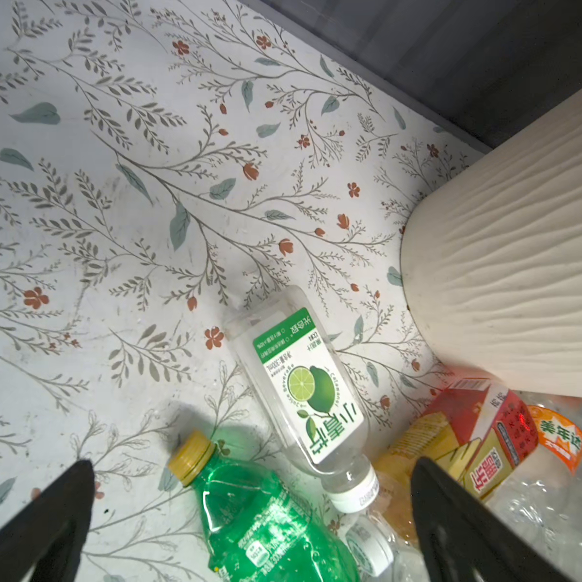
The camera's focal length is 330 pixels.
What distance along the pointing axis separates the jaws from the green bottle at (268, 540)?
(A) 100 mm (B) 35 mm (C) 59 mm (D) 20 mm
C
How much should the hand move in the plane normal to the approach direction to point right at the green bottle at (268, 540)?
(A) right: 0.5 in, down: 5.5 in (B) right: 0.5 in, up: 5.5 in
A
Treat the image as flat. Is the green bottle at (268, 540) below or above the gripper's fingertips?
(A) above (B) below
B
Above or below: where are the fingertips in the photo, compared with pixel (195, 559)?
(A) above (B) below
A
